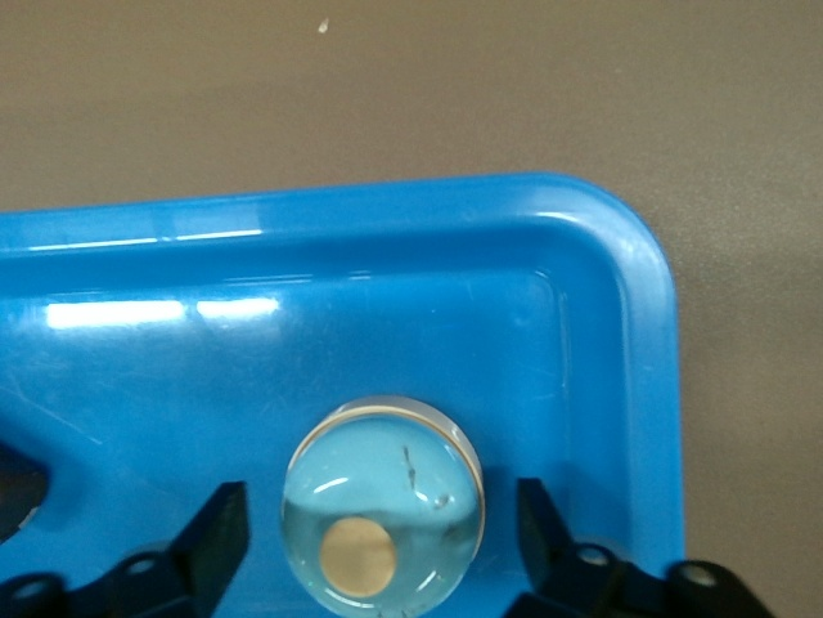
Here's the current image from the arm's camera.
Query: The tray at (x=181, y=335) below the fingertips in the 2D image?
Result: no
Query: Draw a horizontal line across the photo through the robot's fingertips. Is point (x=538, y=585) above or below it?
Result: below
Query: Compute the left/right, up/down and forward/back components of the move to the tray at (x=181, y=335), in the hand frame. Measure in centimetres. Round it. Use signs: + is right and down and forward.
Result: -7, -5, +2
